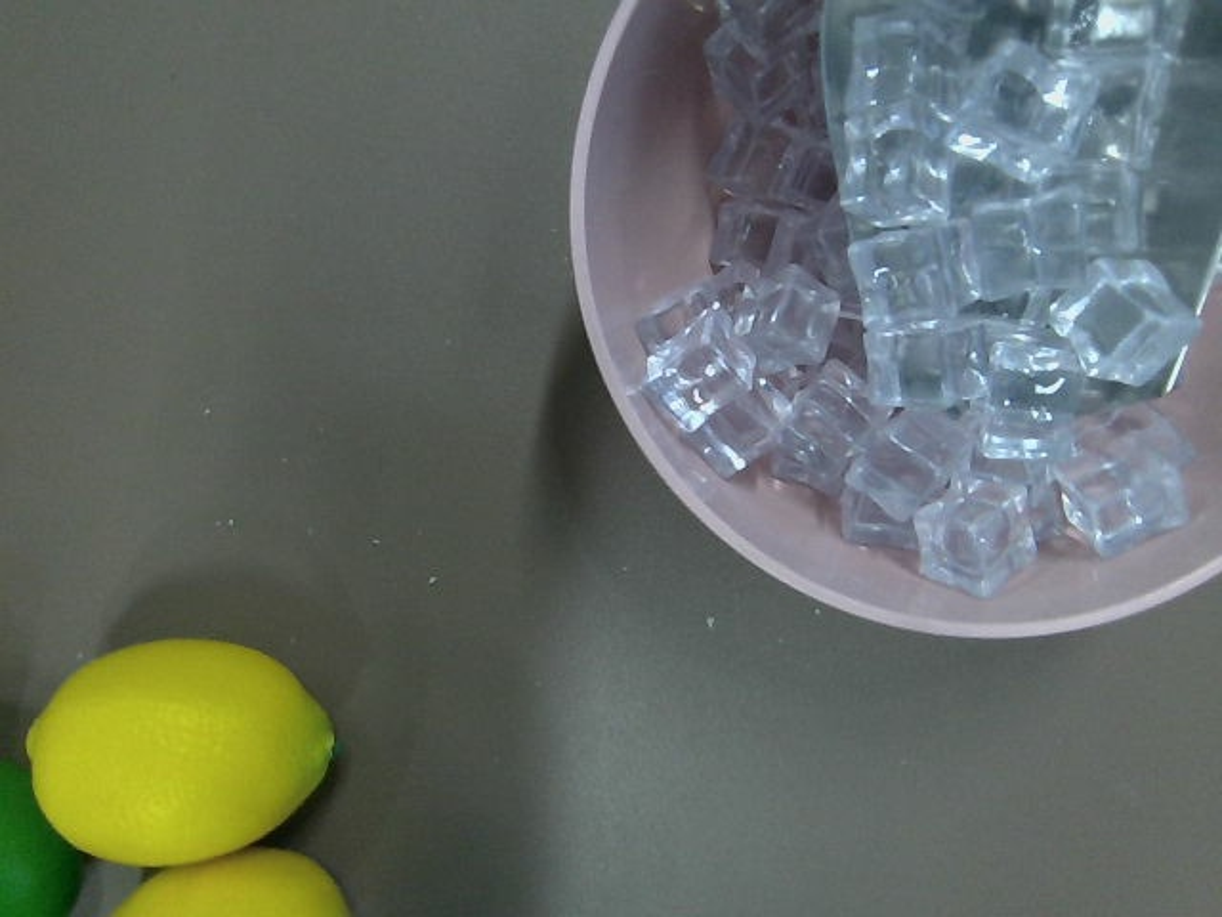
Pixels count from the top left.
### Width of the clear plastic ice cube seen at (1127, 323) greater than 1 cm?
Yes

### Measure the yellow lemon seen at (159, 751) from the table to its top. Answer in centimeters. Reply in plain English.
It's 6.2 cm tall.

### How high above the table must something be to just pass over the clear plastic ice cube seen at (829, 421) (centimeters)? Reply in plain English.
Its top is 6.5 cm up.

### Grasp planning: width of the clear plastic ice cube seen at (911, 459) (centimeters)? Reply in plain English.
About 2.2 cm, judging by the image.

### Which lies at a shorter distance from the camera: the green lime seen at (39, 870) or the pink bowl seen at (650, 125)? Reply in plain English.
It's the pink bowl.

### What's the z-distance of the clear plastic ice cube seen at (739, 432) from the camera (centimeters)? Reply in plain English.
24.8 cm, roughly.

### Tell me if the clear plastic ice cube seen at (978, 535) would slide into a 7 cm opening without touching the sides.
Yes

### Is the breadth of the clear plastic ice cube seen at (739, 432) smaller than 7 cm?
Yes

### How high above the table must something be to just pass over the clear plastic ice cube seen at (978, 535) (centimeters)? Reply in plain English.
It reaches 7.9 cm.

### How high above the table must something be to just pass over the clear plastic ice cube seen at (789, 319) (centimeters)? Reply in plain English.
It reaches 6.2 cm.

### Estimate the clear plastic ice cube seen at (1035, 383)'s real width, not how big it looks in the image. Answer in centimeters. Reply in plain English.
Somewhere near 2.4 cm.

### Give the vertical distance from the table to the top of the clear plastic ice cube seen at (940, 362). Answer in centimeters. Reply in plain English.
It reaches 8.3 cm.

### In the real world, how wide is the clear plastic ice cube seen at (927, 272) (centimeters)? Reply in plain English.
Roughly 2.8 cm.

